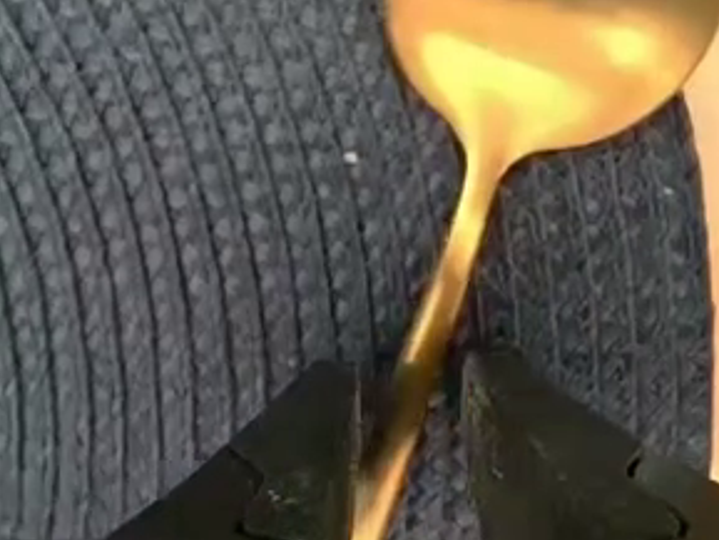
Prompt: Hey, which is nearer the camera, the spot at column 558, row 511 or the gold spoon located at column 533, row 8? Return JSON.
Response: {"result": "spot at column 558, row 511"}

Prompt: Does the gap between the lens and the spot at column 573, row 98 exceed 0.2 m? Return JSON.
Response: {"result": false}

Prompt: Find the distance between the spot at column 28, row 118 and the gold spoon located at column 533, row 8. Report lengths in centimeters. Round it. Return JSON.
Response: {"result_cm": 7}

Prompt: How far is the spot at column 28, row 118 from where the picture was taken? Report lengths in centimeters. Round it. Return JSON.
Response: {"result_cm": 11}

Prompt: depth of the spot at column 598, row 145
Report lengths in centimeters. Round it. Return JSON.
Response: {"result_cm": 11}

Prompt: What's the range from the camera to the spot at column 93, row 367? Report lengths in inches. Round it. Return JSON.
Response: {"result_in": 4}

